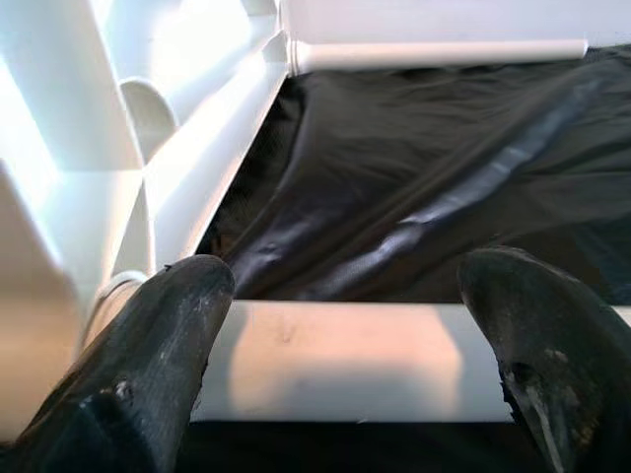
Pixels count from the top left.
(1) Range to the white rail at <334, 361>?
Solution: 101 mm
(2) How much more distant from the viewpoint is the surface at <312, 194> than the surface at <186, 277>?
Solution: 173 mm
(3) What depth does the camera see the surface at <587, 228> at?
Solution: 212 mm
(4) Distance from camera to the surface at <335, 179> minus distance to the surface at <258, 326>: what is it?
Solution: 161 mm
(5) Report the depth value at the surface at <269, 275>.
Solution: 191 mm
(6) How much distance separates the camera from the surface at <542, 413>?
Solution: 69 mm
(7) how far the surface at <542, 413> from the white rail at <334, 361>
Solution: 47 mm
